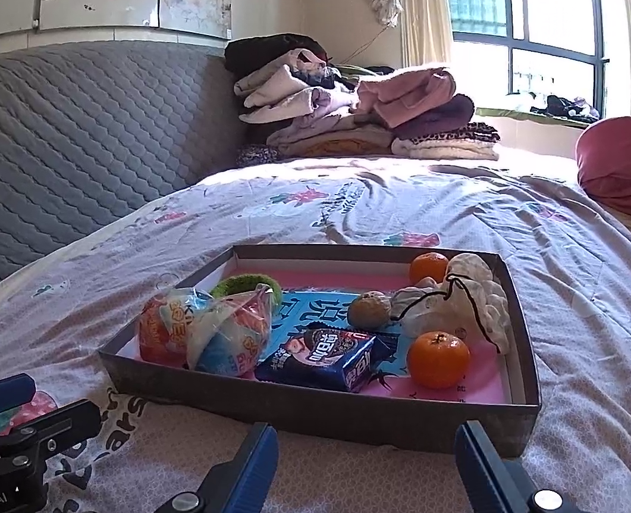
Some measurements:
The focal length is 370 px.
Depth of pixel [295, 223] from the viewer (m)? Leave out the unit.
0.561
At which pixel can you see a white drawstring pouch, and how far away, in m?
[468, 299], 0.229 meters
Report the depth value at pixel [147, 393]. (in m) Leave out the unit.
0.229
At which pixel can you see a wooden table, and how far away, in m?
no wooden table in this image
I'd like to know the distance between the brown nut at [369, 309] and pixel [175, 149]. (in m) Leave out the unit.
1.085
